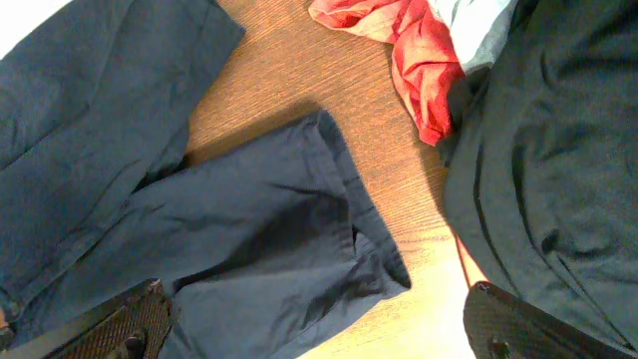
How far from the camera would you say the point at (636, 229) is? A rough figure will do. Answer: Somewhere near 27 cm.
How much distance lies between the point at (462, 28) and the point at (636, 229), point to point? A rough figure will do. Answer: ~23 cm
How much distance separates the camera from the point at (343, 208)? A rough figure will do. Answer: Its depth is about 33 cm.
Which sits closer to the camera, the point at (154, 284) or the point at (463, 35), in this frame? Answer: Pretty sure it's the point at (154, 284).
The point at (237, 291) — depth? A rough figure will do. Answer: It's about 34 cm away.
Now find how far the point at (237, 291) is from the point at (485, 233). A rough figure will do. Answer: Looks like 25 cm.
